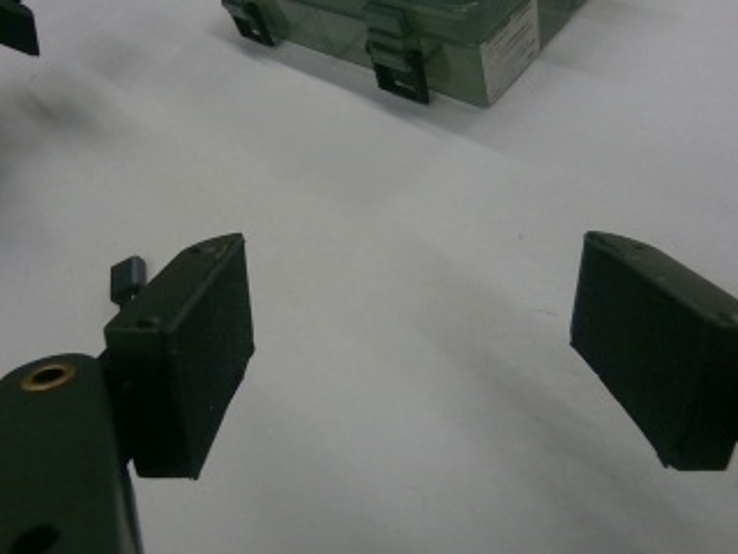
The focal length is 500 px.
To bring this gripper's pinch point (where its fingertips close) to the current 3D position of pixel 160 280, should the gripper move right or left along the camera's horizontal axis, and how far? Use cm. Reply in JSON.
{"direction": "left", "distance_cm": 4.5}

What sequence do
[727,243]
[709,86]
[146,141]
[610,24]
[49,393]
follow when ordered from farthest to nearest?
1. [146,141]
2. [610,24]
3. [709,86]
4. [727,243]
5. [49,393]

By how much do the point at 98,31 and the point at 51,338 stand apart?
271 mm

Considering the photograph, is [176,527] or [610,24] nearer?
[176,527]

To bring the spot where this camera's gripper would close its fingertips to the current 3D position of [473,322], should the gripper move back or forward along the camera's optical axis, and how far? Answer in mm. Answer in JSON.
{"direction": "forward", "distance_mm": 47}

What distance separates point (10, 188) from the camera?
11.87 inches

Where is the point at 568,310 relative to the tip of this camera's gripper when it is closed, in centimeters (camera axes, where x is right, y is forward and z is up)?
(5.0, 3.8, -0.4)

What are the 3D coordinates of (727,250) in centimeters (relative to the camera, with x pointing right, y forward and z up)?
(10.4, 14.3, 0.8)

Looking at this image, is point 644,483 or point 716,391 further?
point 644,483

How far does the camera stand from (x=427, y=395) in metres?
0.152

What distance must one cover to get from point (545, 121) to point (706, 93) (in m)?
0.055

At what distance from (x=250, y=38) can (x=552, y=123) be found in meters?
0.182

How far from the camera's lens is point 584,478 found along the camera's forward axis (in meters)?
0.127

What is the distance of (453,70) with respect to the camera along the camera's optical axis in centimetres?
19.6

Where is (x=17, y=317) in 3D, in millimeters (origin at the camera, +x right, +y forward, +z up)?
(-166, 238, -19)

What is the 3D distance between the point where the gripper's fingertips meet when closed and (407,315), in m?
0.057

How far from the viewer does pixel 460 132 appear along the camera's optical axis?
0.202 m

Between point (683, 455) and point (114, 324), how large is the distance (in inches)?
3.40

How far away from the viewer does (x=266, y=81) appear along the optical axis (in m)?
0.268

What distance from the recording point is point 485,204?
18.1cm

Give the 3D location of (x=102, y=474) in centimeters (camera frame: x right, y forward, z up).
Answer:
(-2.8, 5.3, -2.1)

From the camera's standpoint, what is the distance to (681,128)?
0.558ft

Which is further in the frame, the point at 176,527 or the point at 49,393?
the point at 176,527

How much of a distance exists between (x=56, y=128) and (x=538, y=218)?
30.8cm

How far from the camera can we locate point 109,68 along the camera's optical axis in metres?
0.339

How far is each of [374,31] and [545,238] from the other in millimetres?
108

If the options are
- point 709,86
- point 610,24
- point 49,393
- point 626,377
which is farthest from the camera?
point 610,24
